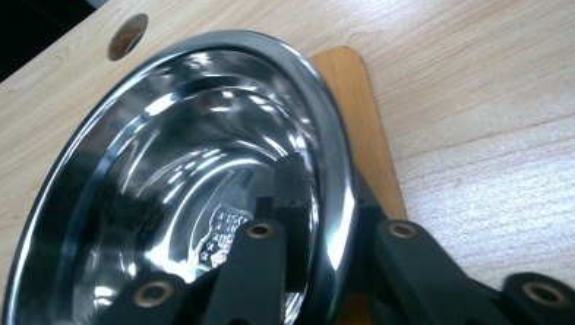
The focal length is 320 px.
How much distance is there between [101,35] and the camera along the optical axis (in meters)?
0.298

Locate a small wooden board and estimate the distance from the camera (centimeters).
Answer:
[356, 97], 13.4 centimeters

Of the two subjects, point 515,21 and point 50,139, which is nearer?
point 515,21

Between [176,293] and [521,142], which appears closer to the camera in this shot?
[176,293]

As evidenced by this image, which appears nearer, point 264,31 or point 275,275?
point 275,275

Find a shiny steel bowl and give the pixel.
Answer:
[196,169]

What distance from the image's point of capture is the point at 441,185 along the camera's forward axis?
0.353ft

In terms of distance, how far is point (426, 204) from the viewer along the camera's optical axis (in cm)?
10.7

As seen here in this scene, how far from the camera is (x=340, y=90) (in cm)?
14.0

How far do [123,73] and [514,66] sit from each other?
251 millimetres

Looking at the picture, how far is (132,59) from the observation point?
250 mm

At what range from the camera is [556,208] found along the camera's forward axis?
9.0 cm

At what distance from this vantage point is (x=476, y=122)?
110mm

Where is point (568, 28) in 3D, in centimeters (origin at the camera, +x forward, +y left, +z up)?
(10.7, -9.4, 4.5)

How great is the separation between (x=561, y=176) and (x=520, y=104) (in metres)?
0.027

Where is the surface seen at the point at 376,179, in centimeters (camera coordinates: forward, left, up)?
(11.6, -3.2, -0.6)

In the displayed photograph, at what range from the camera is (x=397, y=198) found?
0.361 ft

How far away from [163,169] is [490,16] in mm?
147

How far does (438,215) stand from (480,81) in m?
0.052
